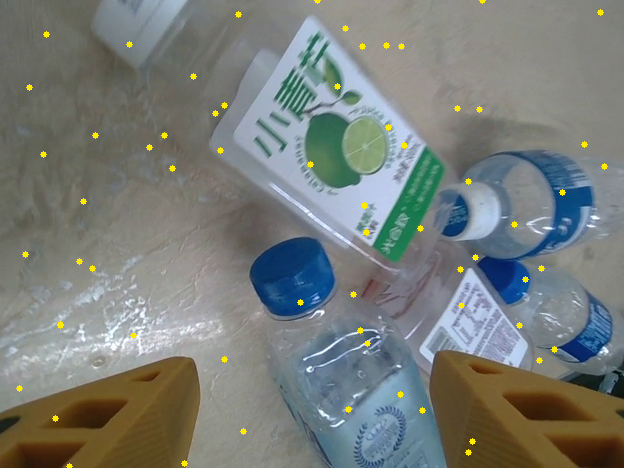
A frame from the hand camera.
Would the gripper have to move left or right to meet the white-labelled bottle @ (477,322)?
Right
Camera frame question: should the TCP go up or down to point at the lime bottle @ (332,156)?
Up
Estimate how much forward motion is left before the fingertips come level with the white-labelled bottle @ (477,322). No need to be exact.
~0.10 meters
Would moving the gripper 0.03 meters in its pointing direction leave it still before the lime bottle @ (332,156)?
Yep
